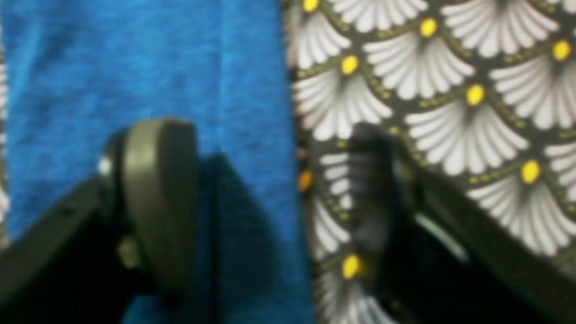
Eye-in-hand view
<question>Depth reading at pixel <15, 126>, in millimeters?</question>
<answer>122</answer>
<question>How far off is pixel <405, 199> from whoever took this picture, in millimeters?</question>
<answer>79</answer>
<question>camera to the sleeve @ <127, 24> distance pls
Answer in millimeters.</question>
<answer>137</answer>
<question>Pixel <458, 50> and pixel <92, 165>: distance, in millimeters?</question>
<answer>115</answer>
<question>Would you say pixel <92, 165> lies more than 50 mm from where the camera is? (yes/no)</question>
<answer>Yes.</answer>
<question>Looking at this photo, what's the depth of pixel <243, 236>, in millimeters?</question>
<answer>112</answer>
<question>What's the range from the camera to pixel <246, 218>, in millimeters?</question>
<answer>114</answer>
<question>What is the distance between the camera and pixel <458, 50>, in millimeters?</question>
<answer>131</answer>
